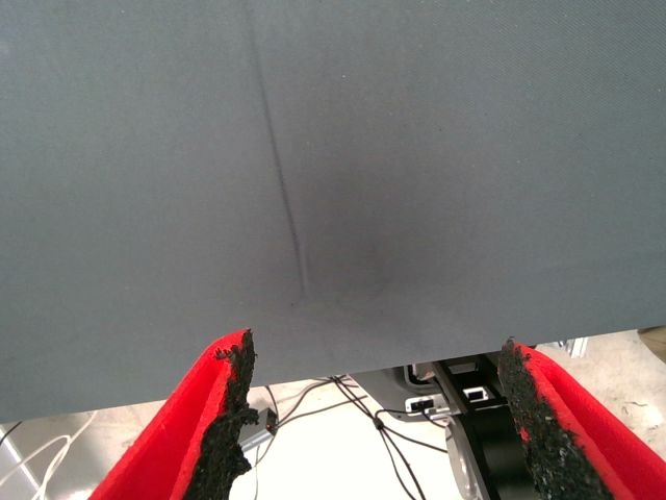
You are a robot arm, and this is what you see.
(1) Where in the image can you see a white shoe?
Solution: not in frame
